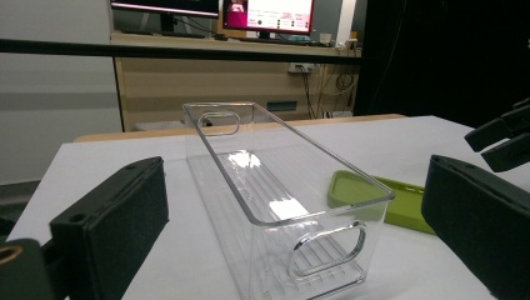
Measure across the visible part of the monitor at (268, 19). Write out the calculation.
Actual size ≈ 62.0 cm
Opposite edges: (223, 19), (311, 19)
Size in the image = 311 − 223 = 88 px
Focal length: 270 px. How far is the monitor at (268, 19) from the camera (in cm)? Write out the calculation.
Depth = focal length × actual size / size in the image = 270 × 62.0 / 88 = 190.2 cm
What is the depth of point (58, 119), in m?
1.229
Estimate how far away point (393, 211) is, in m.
0.285
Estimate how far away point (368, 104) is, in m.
1.643
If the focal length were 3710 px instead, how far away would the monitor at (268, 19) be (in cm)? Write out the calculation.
Depth = focal length × actual size / size in the image = 3710 × 62.0 / 88 = 2613.9 cm
